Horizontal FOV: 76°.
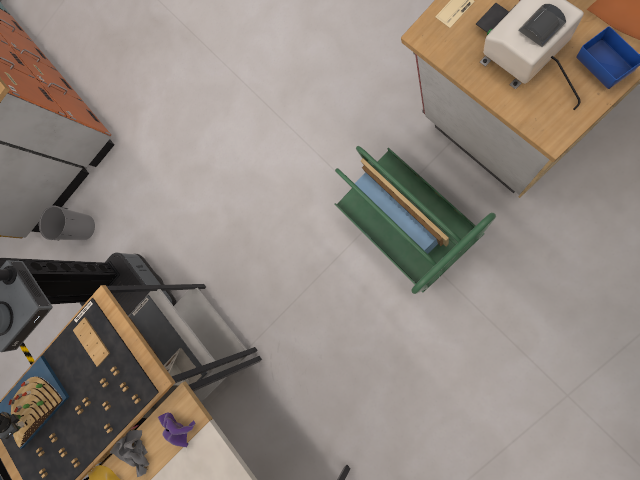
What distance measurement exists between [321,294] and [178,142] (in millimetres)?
1497

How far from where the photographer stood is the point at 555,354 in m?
2.115

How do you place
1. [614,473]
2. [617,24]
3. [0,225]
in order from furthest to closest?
[0,225]
[614,473]
[617,24]

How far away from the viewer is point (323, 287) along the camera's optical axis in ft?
8.239

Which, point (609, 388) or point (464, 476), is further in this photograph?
point (464, 476)

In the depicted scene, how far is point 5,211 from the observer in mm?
2852

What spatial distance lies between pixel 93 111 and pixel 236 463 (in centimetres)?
279.1

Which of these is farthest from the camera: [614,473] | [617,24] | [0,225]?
[0,225]

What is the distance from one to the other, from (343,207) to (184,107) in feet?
4.728

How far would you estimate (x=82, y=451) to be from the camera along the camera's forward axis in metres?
1.875

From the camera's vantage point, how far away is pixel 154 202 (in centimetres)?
293.6

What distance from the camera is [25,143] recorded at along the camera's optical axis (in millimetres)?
2579

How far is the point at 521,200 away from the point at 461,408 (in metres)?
1.169

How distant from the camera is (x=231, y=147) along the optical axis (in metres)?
2.789

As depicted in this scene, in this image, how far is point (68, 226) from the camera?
284.3cm

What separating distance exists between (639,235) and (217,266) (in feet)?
7.821

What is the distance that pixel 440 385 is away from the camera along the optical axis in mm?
2265

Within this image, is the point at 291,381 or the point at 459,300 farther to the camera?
the point at 291,381

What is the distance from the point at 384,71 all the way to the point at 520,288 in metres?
1.490

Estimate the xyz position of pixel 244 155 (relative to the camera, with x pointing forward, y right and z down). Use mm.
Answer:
(2754, -505, -565)

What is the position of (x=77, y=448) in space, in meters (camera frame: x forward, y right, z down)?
(1.885, -1.110, 0.954)

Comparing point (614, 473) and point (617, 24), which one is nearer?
point (617, 24)

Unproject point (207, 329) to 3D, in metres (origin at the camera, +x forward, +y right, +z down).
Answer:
(2.585, -0.706, 0.562)
